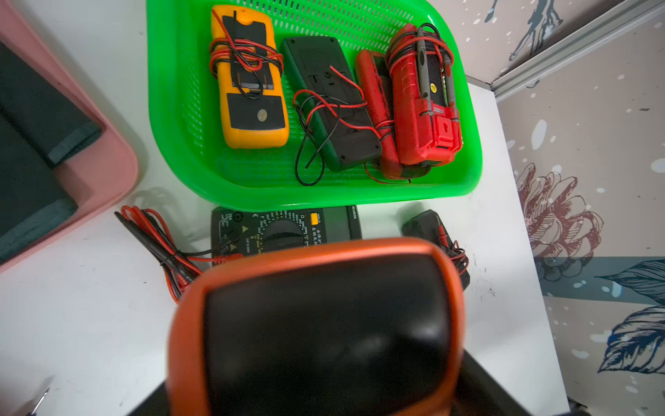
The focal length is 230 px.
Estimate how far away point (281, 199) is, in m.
0.179
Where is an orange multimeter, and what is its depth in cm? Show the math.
Position in the image: (246, 59)
Edges: (217, 79), (281, 72)
Size in the image = sqrt((281 - 217)^2 + (79 - 72)^2) = 64 px
True size: about 6.6 cm
Depth = focal length * true size / size in the image = 230 * 6.6 / 64 = 23.7 cm
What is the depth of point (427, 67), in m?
0.306
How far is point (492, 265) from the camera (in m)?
0.455
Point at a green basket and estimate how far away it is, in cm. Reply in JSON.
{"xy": [176, 55], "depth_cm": 16.8}
